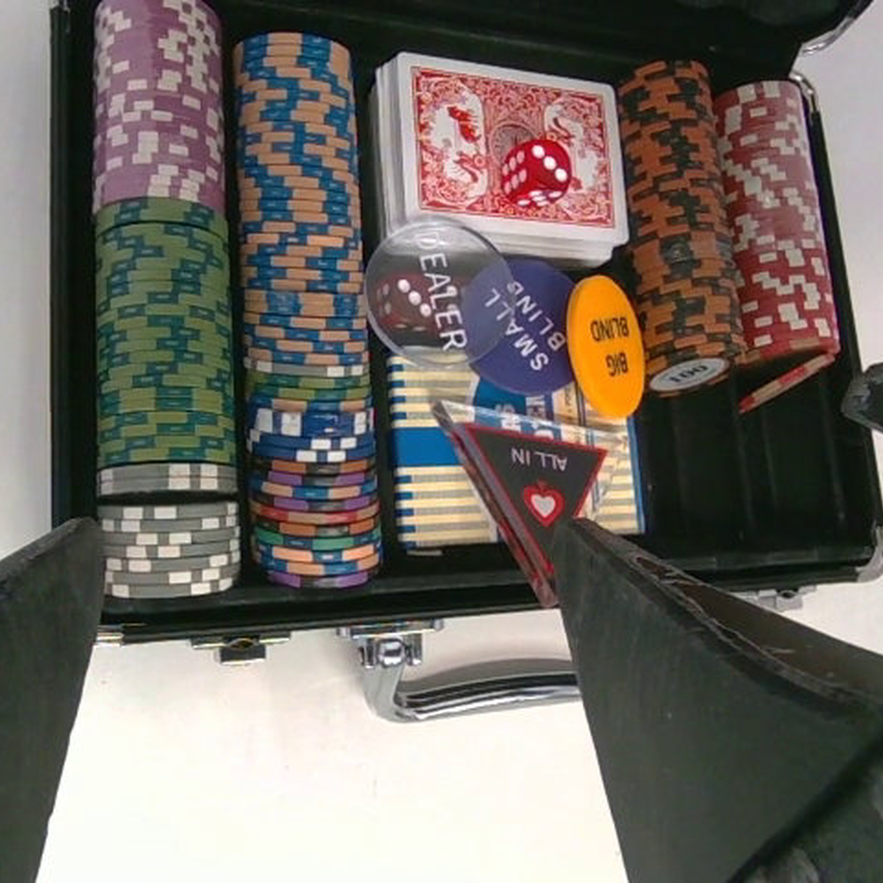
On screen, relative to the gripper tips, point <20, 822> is lower.
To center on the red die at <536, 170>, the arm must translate right.
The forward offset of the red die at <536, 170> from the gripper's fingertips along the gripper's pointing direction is 15.6 centimeters.
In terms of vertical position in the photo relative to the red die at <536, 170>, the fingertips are further down.
